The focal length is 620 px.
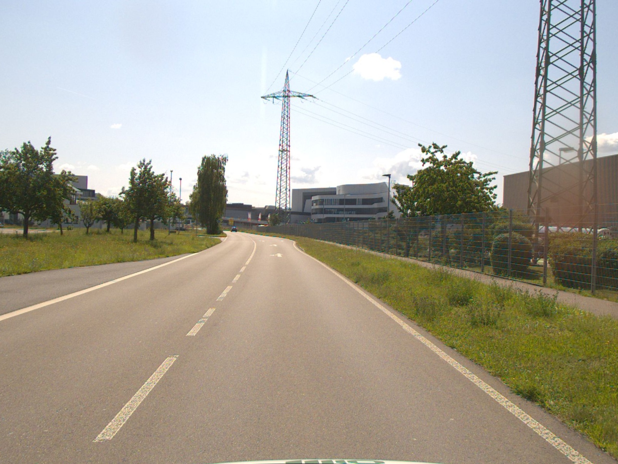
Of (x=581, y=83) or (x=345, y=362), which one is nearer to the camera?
(x=345, y=362)

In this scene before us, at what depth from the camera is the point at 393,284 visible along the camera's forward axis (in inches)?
636

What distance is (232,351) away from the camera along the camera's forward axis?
7866 mm

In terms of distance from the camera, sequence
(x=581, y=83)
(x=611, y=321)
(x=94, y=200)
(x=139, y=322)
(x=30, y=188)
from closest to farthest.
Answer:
(x=611, y=321), (x=139, y=322), (x=581, y=83), (x=30, y=188), (x=94, y=200)

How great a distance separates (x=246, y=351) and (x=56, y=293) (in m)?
8.30

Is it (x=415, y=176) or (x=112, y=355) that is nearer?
(x=112, y=355)

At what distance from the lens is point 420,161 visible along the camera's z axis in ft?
112

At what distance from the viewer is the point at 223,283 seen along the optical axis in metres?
17.8

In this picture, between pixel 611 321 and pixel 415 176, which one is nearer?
pixel 611 321

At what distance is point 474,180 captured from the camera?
1441 inches

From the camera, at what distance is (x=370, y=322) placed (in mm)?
10423

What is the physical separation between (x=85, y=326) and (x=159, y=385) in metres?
4.04

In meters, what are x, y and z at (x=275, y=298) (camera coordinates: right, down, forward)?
(-0.74, 1.42, 13.96)

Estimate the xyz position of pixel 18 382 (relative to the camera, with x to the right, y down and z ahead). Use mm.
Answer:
(-2834, 1403, 6067)

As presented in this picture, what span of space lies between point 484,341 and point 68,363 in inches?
205

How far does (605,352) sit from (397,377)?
2.86m

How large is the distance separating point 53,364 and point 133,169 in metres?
39.7

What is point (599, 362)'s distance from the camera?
22.9 ft

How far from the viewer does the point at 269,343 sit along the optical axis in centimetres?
847

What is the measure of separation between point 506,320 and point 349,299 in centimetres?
463

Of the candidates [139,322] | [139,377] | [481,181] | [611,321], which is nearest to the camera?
[139,377]

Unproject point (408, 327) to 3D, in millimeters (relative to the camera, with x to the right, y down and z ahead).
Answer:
(1577, 1436, 9862)

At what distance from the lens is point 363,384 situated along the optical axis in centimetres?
625
